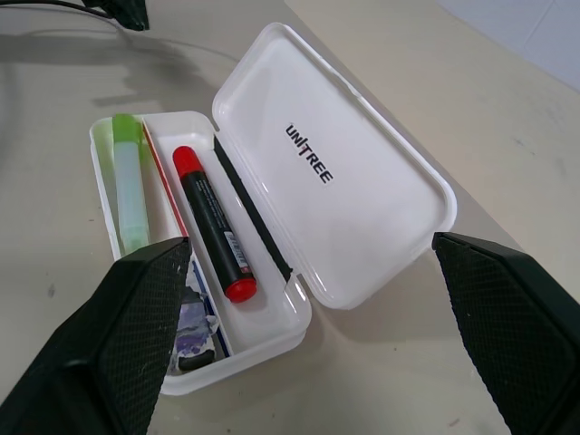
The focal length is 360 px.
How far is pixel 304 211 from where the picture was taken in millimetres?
218

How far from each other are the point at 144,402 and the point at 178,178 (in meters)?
0.20

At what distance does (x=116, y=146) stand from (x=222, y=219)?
0.284 ft

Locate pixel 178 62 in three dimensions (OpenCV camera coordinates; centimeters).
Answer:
(-10.8, -15.8, 36.0)

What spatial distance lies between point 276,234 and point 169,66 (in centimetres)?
23.0

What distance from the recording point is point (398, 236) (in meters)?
0.17

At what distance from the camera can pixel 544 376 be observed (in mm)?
61

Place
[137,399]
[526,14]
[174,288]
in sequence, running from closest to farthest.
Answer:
1. [137,399]
2. [174,288]
3. [526,14]

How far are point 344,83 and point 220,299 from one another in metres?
0.14

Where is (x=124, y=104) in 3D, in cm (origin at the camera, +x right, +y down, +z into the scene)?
(-13.7, -9.6, 30.4)

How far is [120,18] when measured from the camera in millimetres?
264

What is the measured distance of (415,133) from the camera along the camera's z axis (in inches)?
14.44

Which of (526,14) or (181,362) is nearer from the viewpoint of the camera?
(181,362)

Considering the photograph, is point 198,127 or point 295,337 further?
point 198,127

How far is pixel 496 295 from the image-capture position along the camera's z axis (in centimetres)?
7.4

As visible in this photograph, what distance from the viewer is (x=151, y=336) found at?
72mm

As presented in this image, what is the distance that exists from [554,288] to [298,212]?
0.532 feet

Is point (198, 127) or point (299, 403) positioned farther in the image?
point (198, 127)

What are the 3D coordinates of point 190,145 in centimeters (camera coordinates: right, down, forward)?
(-7.5, -5.7, 28.5)

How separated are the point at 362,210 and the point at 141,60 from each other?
287 mm

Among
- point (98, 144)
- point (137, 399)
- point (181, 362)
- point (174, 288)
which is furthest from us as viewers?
point (98, 144)

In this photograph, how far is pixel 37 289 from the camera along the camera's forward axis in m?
0.19

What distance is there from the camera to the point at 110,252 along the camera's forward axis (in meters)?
0.22
